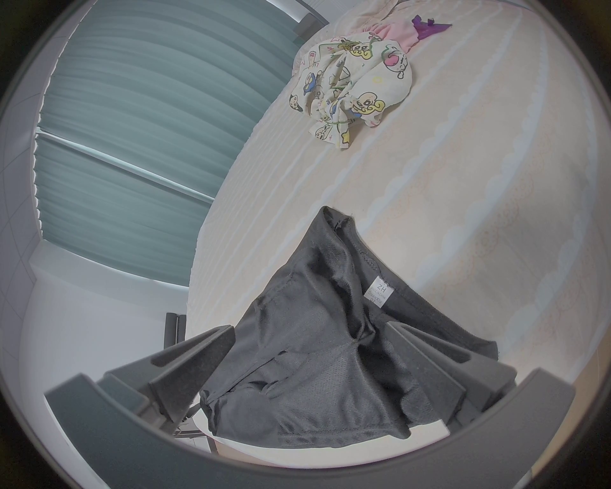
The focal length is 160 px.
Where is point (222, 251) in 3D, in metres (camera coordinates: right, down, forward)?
(-0.284, 0.023, 0.532)

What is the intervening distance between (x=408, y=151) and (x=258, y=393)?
1.110ft

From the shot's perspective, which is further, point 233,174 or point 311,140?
point 233,174

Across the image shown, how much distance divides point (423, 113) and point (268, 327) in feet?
1.094

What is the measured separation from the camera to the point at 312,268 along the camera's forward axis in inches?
6.37

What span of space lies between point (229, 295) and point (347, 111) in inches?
17.08

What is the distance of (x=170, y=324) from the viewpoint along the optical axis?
164.4 cm

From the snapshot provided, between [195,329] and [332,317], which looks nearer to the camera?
[332,317]

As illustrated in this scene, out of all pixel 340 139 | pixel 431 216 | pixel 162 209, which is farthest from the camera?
pixel 162 209

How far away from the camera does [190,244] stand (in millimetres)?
1748

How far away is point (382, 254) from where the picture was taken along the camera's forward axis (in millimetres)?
142

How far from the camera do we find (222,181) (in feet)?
4.704

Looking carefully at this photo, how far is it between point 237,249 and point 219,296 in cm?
15.4

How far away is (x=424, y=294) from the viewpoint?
0.346 feet

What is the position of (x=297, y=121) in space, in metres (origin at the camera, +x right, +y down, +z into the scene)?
(-0.020, -0.342, 0.393)

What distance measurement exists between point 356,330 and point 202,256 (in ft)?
3.178

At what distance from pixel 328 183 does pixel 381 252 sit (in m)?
0.128

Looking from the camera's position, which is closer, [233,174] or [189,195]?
[233,174]

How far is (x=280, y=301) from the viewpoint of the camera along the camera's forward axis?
207 mm

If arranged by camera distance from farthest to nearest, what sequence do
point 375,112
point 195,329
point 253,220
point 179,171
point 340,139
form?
point 179,171 → point 195,329 → point 253,220 → point 340,139 → point 375,112

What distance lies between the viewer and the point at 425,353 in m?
0.052

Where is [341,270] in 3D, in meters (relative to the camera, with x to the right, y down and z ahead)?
(0.034, 0.024, 0.151)

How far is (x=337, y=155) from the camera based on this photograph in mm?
226
